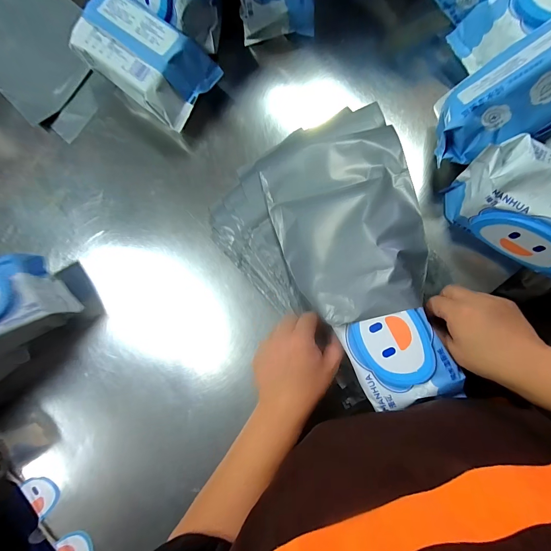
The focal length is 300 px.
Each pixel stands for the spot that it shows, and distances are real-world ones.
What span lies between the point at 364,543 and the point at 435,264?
0.303 metres

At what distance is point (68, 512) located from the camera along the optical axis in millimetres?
447

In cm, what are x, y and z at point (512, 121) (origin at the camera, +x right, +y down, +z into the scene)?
(23.9, -15.3, 30.4)

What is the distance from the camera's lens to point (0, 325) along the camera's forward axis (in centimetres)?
39.6

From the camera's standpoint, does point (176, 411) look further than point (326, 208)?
Yes

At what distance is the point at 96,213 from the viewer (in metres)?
0.512

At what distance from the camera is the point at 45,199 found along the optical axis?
0.528 metres

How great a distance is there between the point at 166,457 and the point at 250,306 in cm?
25.9

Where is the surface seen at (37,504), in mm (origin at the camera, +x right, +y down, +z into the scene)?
(-359, 351, 451)

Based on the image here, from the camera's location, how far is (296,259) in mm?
380

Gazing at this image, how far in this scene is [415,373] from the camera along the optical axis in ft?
0.980

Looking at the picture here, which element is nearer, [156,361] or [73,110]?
[156,361]

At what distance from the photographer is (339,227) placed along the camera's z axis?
0.360 metres

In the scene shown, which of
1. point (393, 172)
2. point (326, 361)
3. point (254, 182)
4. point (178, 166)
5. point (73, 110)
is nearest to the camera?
point (326, 361)

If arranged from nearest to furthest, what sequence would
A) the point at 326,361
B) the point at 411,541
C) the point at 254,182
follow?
1. the point at 411,541
2. the point at 326,361
3. the point at 254,182

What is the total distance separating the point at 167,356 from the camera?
0.453 meters

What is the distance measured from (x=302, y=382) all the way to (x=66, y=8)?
2.371ft

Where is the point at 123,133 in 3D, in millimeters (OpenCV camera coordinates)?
(-238, -219, 519)

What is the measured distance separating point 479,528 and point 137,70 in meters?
0.578

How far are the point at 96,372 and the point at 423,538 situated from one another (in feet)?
1.540

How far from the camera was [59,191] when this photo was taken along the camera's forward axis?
52.6 centimetres

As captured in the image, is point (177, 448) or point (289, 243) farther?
point (177, 448)

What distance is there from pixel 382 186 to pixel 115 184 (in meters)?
0.408
